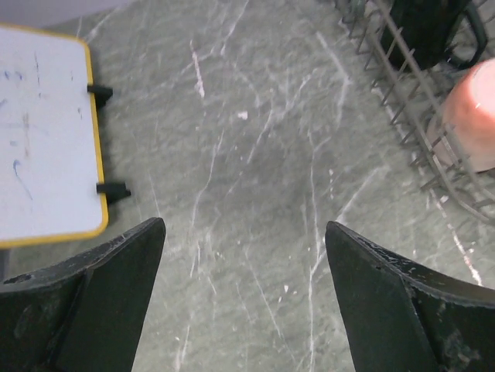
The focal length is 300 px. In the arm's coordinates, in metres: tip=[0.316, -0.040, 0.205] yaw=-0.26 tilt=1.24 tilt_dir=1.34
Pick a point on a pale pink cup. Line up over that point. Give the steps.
Pale pink cup: at (469, 104)
Spot straight below the gripper: (264, 269)
Offset right in the picture ≈ 0.196 m
Offset up in the picture ≈ 0.137 m
Picture right, in the arm's axes = (cos(yaw), sin(yaw)) = (cos(-0.26), sin(-0.26)) = (0.966, -0.257)
Picture up, in the arm's axes = (-sin(yaw), cos(yaw)) = (0.257, 0.966)
Move = offset right × picture right + offset up × picture up = 0.196 × (0.966, -0.257) + 0.137 × (0.257, 0.966) = (0.225, 0.082) m
New position = tip + move = (0.316, -0.040) + (0.225, 0.082) = (0.541, 0.042) m
Distance to move = √(0.225² + 0.082²) = 0.239 m
Lined up already (within 0.02 m)? 0.239 ≥ 0.02, so no
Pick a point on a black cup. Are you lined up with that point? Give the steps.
Black cup: at (430, 22)
Spot straight below the gripper: (264, 269)
Offset right in the picture ≈ 0.192 m
Offset up in the picture ≈ 0.256 m
Picture right, in the arm's axes = (cos(yaw), sin(yaw)) = (cos(-0.26), sin(-0.26)) = (0.966, -0.257)
Picture up, in the arm's axes = (-sin(yaw), cos(yaw)) = (0.257, 0.966)
Move = offset right × picture right + offset up × picture up = 0.192 × (0.966, -0.257) + 0.256 × (0.257, 0.966) = (0.251, 0.198) m
New position = tip + move = (0.316, -0.040) + (0.251, 0.198) = (0.567, 0.158) m
Distance to move = √(0.251² + 0.198²) = 0.320 m
Lined up (within 0.02 m)? 0.320 ≥ 0.02, so no
